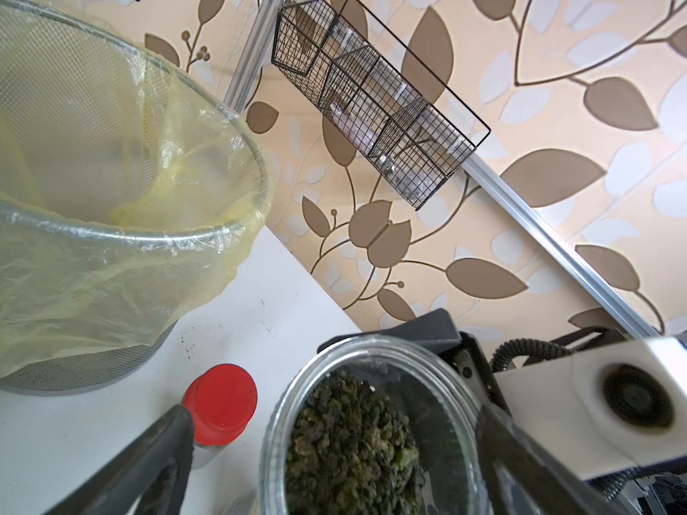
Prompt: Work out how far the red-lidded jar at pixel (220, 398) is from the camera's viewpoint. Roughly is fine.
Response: About 28cm.

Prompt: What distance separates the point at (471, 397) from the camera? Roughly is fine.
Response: It's about 11cm away.

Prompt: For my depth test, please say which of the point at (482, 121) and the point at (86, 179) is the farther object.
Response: It's the point at (482, 121).

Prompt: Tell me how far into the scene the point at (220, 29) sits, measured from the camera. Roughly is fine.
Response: Somewhere near 57cm.

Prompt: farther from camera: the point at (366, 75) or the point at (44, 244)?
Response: The point at (366, 75) sits farther back.

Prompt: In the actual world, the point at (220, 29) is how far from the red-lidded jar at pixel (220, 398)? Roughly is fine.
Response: Just about 64cm.

